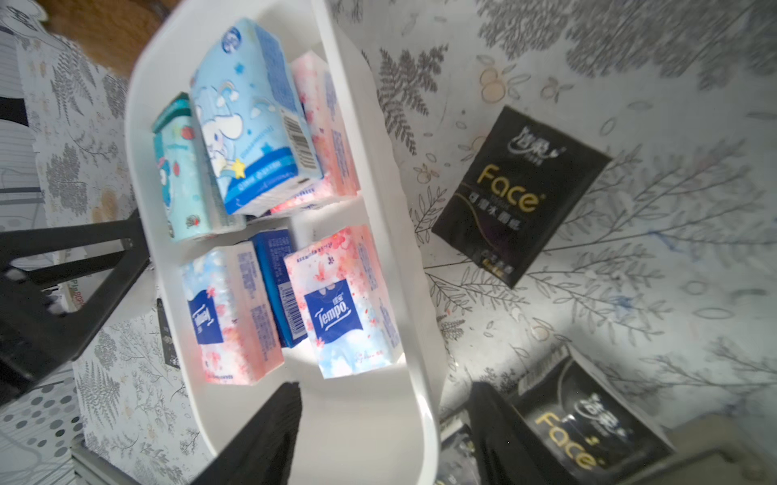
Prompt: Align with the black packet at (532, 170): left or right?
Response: Right, judging by the image.

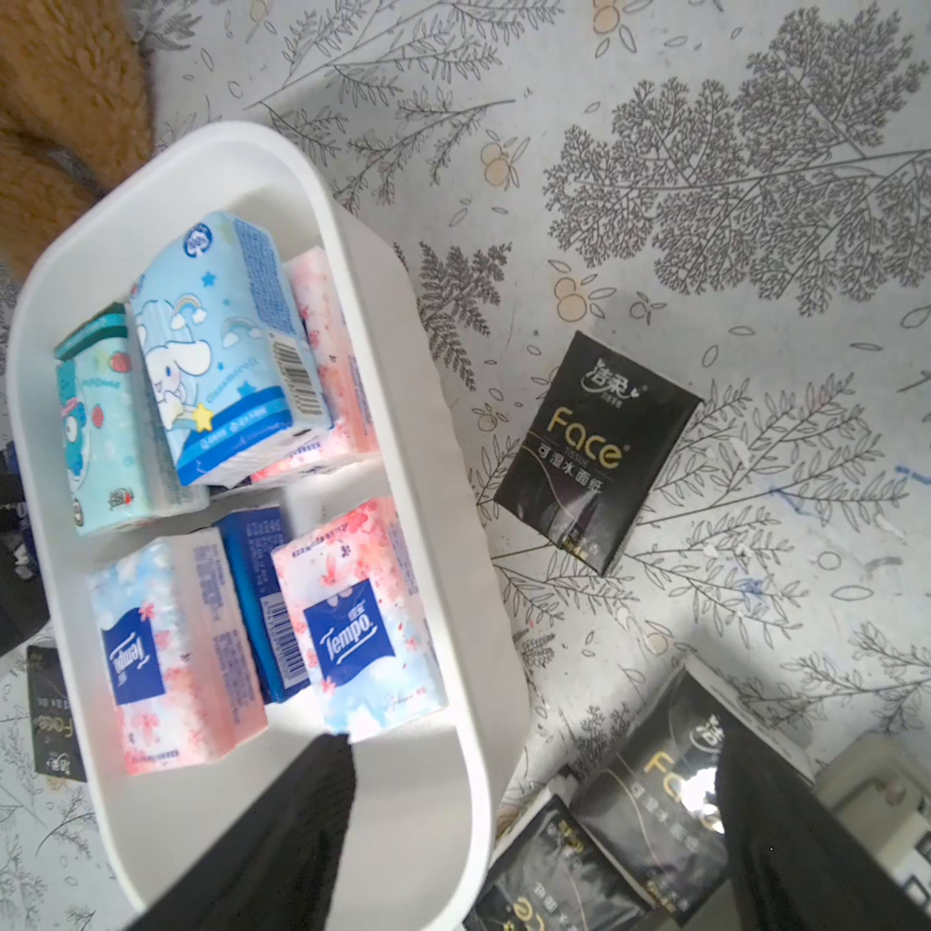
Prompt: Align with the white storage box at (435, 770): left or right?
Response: Left, judging by the image.

